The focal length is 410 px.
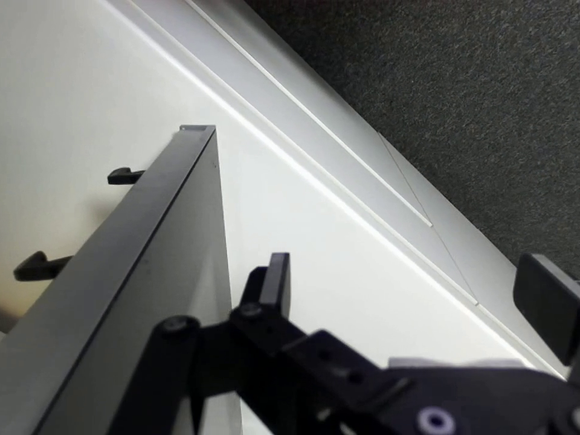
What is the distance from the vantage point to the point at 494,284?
674mm

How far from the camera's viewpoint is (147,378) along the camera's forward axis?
89 mm

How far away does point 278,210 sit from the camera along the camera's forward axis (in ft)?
1.15

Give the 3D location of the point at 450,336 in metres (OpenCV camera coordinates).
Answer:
(0.166, 0.123, 0.417)

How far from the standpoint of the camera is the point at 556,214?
1363mm

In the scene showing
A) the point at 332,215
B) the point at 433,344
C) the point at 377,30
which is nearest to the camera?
the point at 332,215

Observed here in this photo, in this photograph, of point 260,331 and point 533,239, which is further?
point 533,239

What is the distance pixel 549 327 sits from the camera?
0.13 meters

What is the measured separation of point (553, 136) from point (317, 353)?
1.43 metres

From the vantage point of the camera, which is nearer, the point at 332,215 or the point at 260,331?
the point at 260,331

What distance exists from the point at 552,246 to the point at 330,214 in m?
1.41

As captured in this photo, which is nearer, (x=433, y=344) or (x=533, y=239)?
(x=433, y=344)

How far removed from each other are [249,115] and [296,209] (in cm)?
8.5

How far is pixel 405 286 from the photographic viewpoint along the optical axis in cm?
38.7

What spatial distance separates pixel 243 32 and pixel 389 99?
67.7 cm

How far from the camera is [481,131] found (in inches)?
48.49

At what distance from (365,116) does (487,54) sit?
1.245 ft

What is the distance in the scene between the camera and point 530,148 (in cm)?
125.6

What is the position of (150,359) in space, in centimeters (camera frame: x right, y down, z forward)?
(-3.1, 3.2, 9.6)

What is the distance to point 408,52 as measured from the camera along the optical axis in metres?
1.13

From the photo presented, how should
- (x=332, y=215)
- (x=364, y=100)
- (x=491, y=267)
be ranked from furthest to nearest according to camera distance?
(x=364, y=100), (x=491, y=267), (x=332, y=215)

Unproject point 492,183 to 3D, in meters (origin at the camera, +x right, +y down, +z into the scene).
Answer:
(0.666, -0.110, 1.314)

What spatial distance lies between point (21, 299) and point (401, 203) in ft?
1.47
